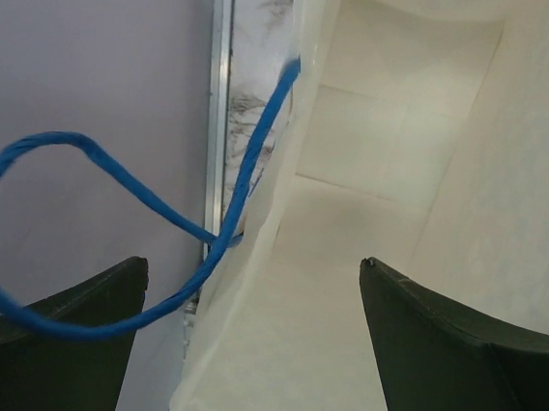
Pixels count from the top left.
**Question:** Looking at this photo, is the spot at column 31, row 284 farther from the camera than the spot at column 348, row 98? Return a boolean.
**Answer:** False

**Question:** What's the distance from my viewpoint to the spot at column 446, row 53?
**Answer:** Around 364 mm

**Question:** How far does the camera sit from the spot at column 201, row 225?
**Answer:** Around 462 mm

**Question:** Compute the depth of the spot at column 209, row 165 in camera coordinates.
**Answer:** Around 439 mm

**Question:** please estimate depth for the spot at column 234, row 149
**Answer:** Around 425 mm

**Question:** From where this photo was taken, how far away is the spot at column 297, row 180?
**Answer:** Around 423 mm

